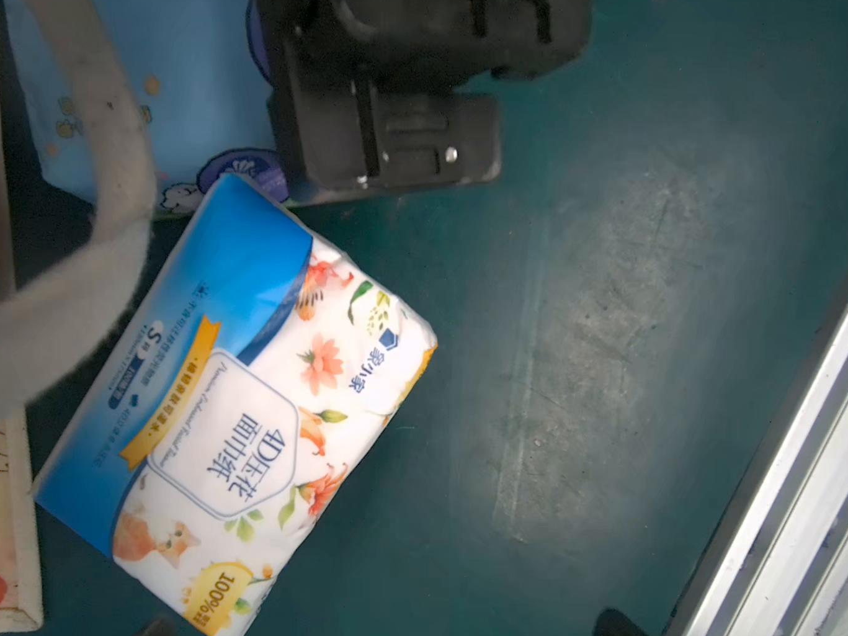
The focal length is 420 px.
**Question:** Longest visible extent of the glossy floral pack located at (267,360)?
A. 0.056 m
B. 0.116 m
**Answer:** B

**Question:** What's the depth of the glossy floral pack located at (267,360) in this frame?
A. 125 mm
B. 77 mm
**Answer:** A

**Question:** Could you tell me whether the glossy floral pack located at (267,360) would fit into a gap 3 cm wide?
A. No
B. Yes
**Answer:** A

